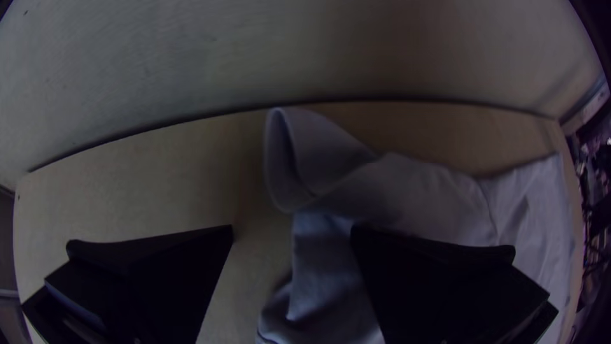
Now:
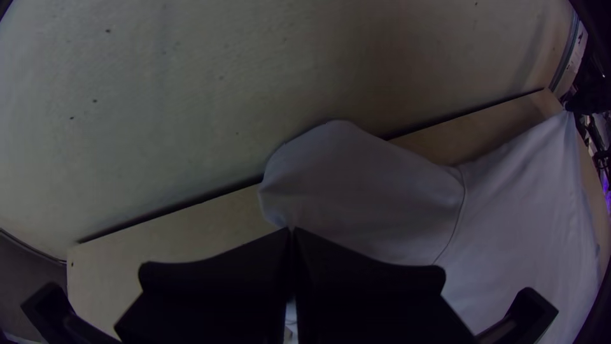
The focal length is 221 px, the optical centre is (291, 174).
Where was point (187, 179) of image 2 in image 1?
[129, 88]
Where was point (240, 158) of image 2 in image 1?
[202, 66]
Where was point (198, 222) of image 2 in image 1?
[132, 148]
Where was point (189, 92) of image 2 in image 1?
out of view
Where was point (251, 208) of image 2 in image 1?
[202, 138]
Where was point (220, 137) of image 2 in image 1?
[179, 27]
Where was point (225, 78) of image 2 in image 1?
out of view
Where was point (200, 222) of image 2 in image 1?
[135, 149]
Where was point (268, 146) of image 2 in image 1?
[245, 55]
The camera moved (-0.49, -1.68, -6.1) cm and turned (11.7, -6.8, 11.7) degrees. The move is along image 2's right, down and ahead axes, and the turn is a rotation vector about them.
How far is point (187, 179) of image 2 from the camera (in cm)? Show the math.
In image 1: (129, 88)
Lens distortion: too large to triangulate
Depth by eye ~ 19.4 cm
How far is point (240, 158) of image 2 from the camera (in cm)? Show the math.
In image 1: (202, 66)
Lens distortion: too large to triangulate
Depth by eye ~ 19.6 cm
